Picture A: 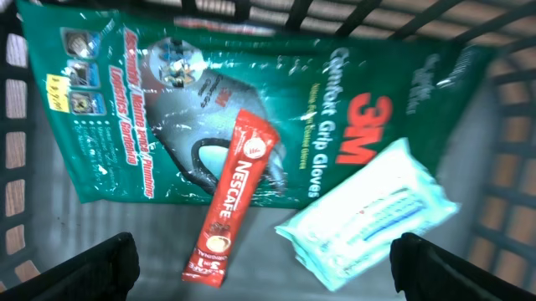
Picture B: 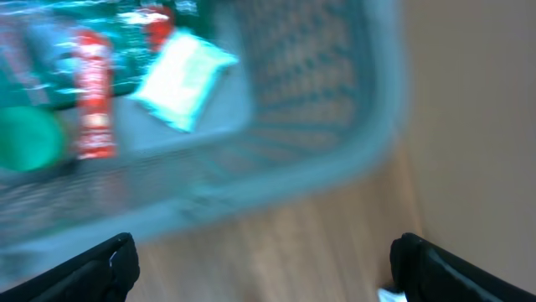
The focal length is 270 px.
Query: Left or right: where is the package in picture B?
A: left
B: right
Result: A
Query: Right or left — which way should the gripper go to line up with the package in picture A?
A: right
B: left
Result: A
